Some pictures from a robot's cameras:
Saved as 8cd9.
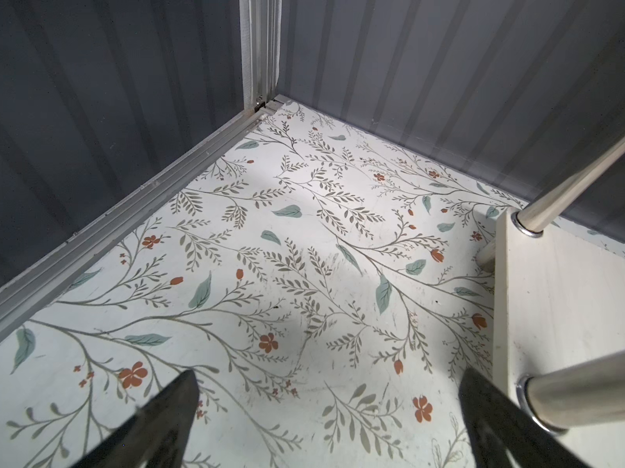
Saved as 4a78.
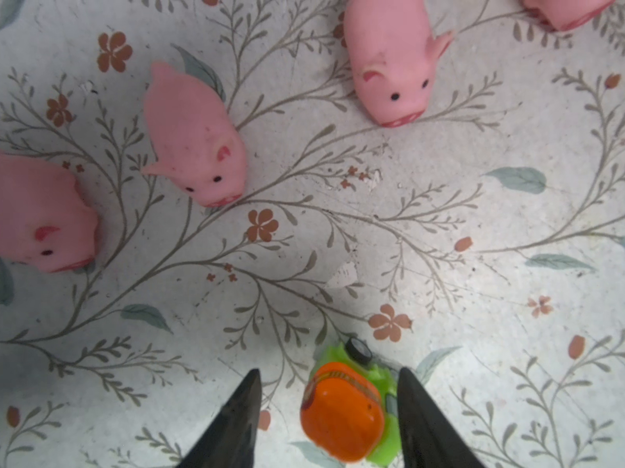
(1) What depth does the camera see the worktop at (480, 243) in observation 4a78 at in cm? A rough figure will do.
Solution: 11 centimeters
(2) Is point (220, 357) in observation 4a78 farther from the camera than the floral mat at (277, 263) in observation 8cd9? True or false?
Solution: false
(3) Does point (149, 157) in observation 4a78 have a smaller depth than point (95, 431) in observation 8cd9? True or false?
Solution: true
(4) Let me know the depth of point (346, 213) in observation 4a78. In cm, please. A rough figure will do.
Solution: 12 centimeters
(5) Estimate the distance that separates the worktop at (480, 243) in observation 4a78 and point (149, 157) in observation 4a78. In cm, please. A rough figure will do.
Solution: 16 centimeters
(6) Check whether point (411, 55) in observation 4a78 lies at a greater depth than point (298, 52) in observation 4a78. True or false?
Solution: false
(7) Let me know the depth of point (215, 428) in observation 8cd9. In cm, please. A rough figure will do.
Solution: 17 centimeters
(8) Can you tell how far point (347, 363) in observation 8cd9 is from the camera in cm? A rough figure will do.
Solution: 21 centimeters
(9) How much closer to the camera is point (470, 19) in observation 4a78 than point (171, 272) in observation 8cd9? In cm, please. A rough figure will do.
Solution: 13 centimeters
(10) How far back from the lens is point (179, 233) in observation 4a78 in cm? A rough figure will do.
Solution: 13 centimeters
